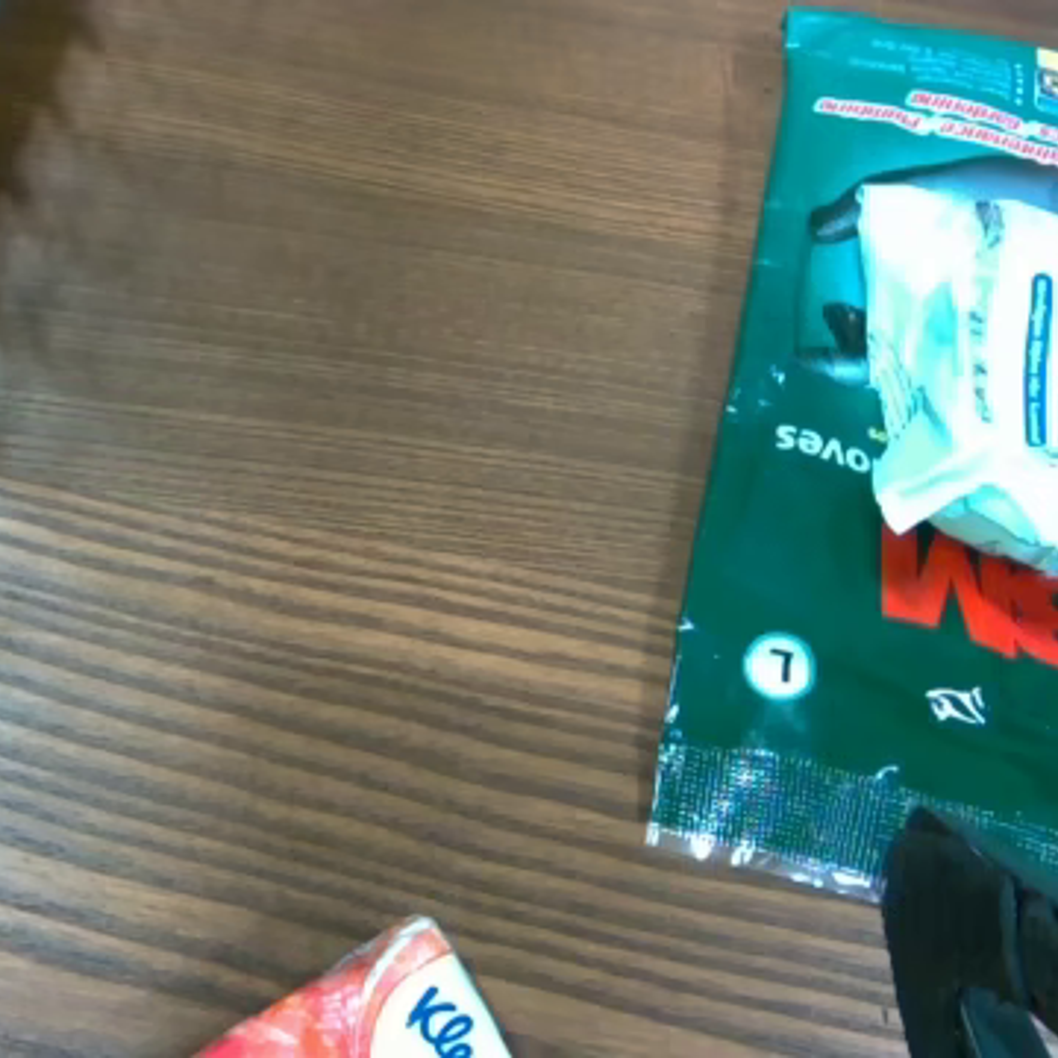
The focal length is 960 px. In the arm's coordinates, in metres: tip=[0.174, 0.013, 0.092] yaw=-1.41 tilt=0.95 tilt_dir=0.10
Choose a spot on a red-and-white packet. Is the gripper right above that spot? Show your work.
Red-and-white packet: at (392, 1009)
Spot straight below the gripper: (336, 952)
Gap right in the picture ≈ 0.009 m
Gap up in the picture ≈ -0.011 m
Picture right, in the arm's axes = (cos(yaw), sin(yaw)) = (cos(-1.41), sin(-1.41)) = (0.160, -0.987)
Picture up, in the arm's axes = (-sin(yaw), cos(yaw)) = (0.987, 0.160)
Move = gap right × picture right + gap up × picture up = 0.009 × (0.160, -0.987) + (-0.011) × (0.987, 0.160) = (-0.009, -0.011) m
Goal = tip + move = (0.174, 0.013) + (-0.009, -0.011) = (0.165, 0.002) m
Distance to move = √((-0.009)² + (-0.011)²) = 0.014 m
Lined up (within 0.02 m)? 0.014 < 0.02, so yes
